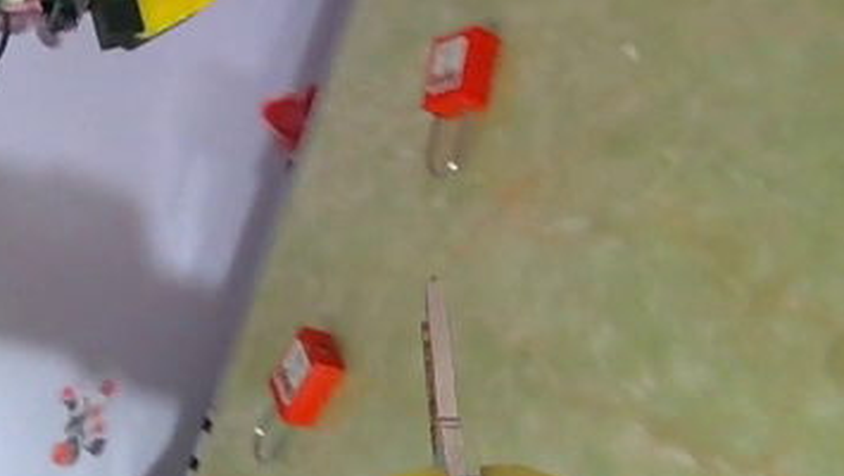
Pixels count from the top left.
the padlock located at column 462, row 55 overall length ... 85 mm
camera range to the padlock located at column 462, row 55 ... 519 mm
